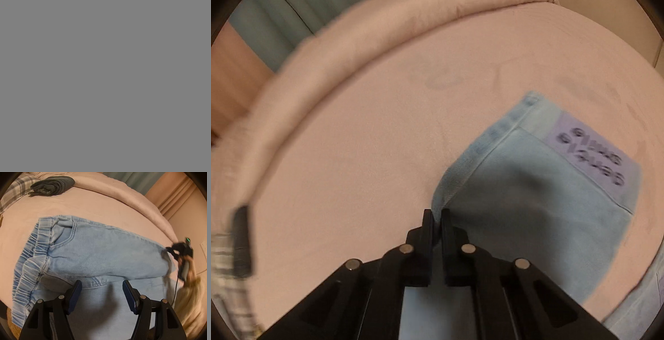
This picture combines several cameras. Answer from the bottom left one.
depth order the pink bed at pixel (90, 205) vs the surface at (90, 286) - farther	The pink bed at pixel (90, 205).
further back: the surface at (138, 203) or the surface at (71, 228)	The surface at (138, 203).
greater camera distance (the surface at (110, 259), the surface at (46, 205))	The surface at (46, 205).
